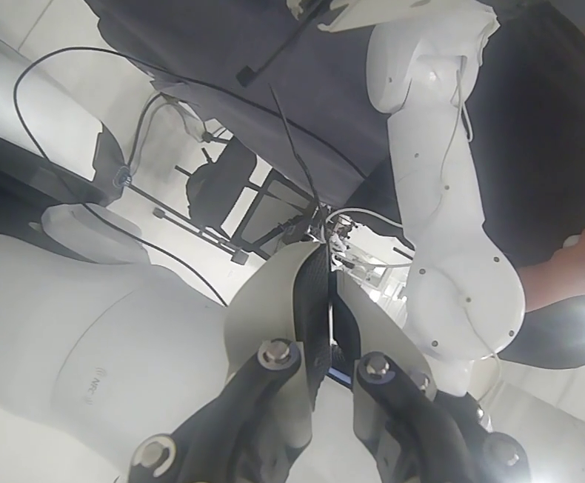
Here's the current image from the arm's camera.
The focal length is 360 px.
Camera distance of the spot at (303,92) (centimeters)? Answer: Roughly 51.8 cm from the viewpoint.
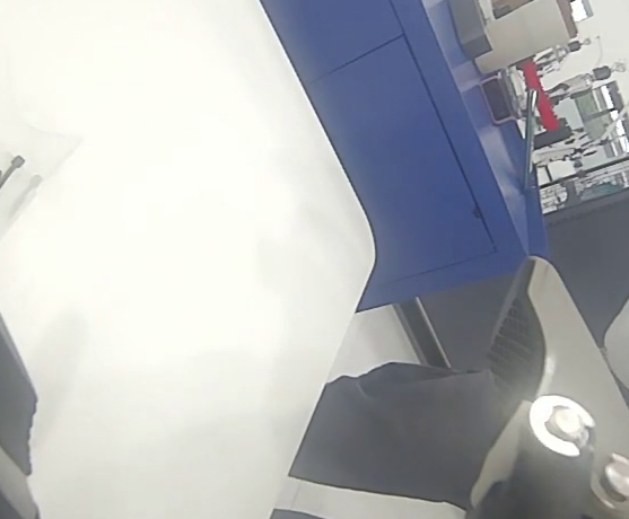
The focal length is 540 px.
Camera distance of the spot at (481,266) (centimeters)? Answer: Roughly 68.8 cm from the viewpoint.
